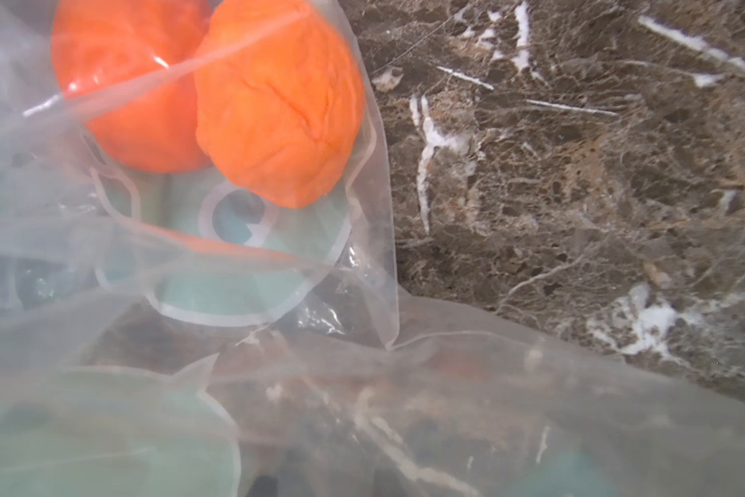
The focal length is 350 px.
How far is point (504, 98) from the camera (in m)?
0.173
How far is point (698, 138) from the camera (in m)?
0.155
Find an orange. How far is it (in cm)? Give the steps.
Pixel: (280, 94)
Opposite edges: (205, 65), (358, 130)
Size in pixels = √((358 - 205)² + (130 - 65)²) = 166 px
Actual size ≈ 5.6 cm
Depth = focal length × actual size / size in pixels = 350 × 5.6 / 166 = 11.8 cm
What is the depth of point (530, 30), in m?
0.178
